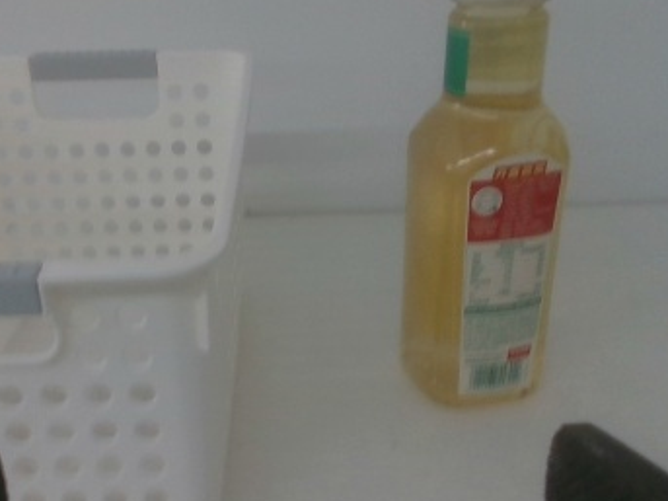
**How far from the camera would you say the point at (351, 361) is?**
47.0 cm.

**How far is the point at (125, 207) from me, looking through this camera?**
51.4 cm.

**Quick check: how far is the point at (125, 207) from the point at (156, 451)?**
24.8 cm.

